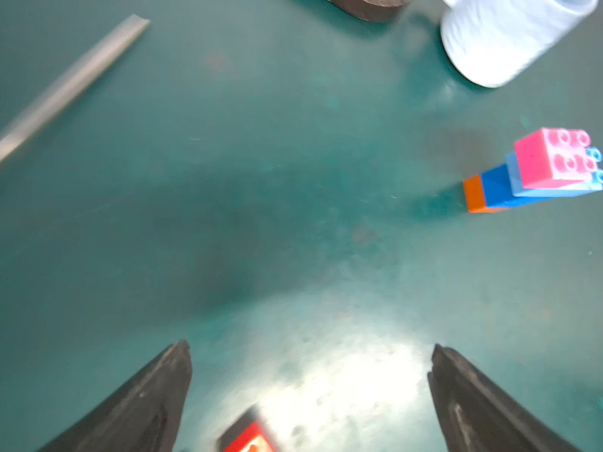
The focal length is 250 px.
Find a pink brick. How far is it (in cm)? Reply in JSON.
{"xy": [554, 162], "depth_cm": 15.9}
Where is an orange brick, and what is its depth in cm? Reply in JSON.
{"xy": [471, 184], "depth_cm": 24.5}
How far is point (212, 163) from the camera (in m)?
0.197
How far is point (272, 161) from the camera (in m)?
0.209
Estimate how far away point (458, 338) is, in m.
0.219
